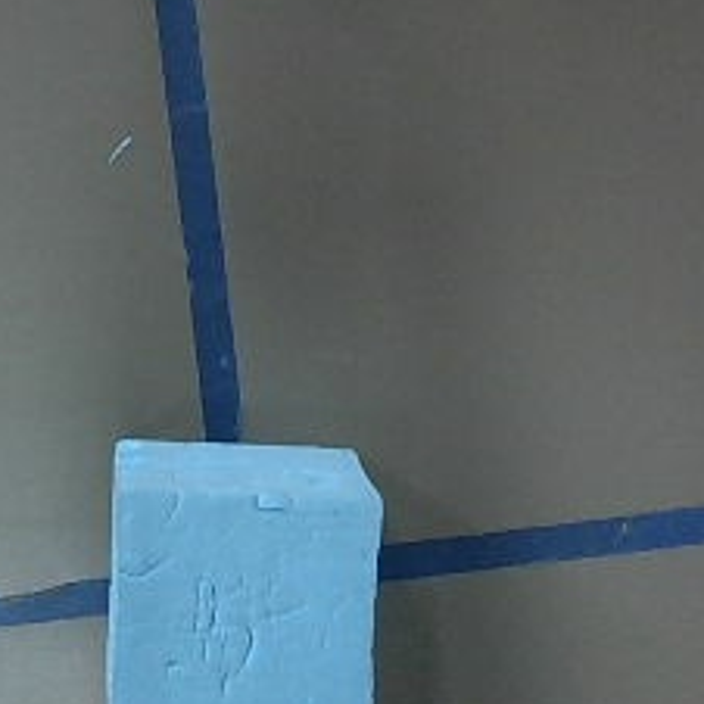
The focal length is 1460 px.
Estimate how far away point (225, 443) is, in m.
0.378
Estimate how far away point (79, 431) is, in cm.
37.9
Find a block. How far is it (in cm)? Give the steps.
Location: (241, 599)
Edge pixels: (109, 596), (371, 606)
Size in pixels = sqrt((371 - 109)^2 + (606 - 596)^2) = 262 px
Physical size: about 5.9 cm
Depth = focal length * physical size / size in pixels = 1460 * 5.9 / 262 = 32.9 cm
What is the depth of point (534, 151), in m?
0.366
